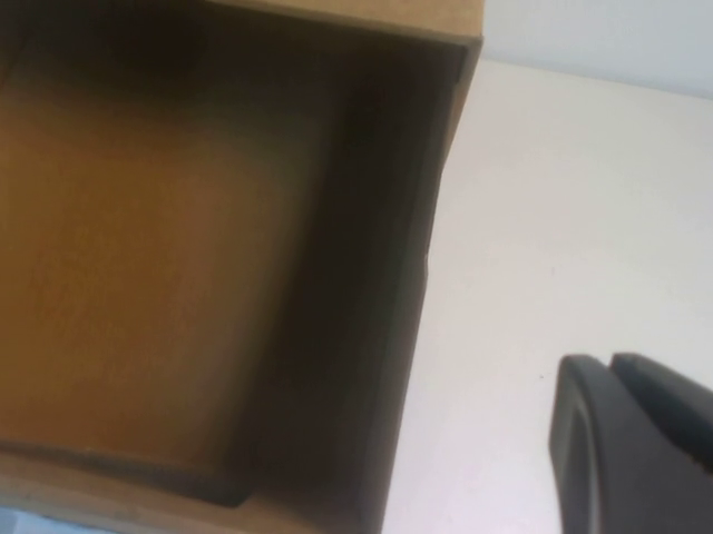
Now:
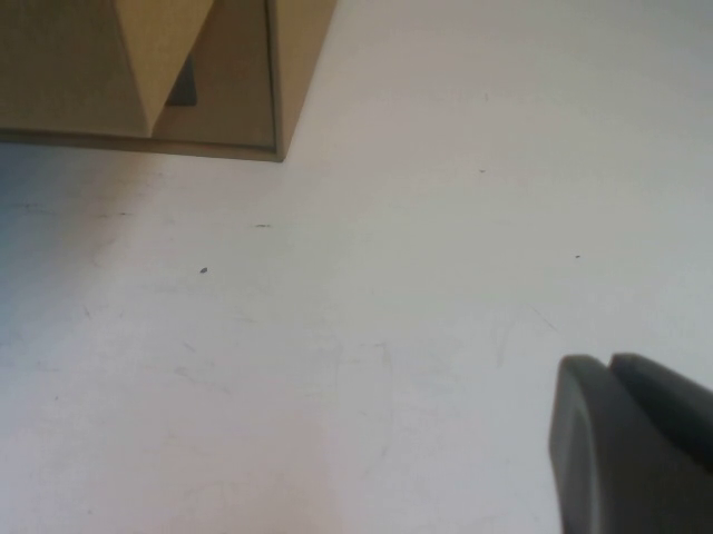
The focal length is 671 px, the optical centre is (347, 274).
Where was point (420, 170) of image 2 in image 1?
[502, 378]
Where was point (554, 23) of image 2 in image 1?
[633, 165]
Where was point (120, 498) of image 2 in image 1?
out of view
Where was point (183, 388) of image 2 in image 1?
out of view
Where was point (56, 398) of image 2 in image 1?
out of view
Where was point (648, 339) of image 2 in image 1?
out of view
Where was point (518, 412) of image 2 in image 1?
out of view
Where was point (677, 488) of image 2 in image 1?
on the gripper
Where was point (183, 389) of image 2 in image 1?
out of view
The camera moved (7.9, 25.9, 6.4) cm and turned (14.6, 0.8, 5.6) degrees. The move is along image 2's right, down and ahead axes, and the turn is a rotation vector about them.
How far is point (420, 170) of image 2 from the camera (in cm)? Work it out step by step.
Same point in image 1: (502, 378)
Lens distortion: small
Without the rotation = (502, 378) rotated by (-14.6, -0.8, -5.6) degrees = (522, 547)
Shift in y = 547 - 170 = 377 px
Pixels from centre = 547 - 274 = 273 px
Depth = (focal length * move down - pixels from centre * move ahead) / shift = (671 * 25.9 - 273 * 6.4) / 377 = (17378.9 - 1747.2) / 377 = 15631.7 / 377 = 41.5 cm
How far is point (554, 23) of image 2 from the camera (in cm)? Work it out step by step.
Same point in image 1: (633, 165)
Lens distortion: small
Without the rotation = (633, 165) rotated by (-14.6, -0.8, -5.6) degrees = (615, 311)
Shift in y = 311 - 23 = 288 px
Pixels from centre = 311 - 274 = 37 px
Depth = (focal length * move down - pixels from centre * move ahead) / shift = (671 * 25.9 - 37 * 6.4) / 288 = (17378.9 - 236.8) / 288 = 17142.1 / 288 = 59.5 cm
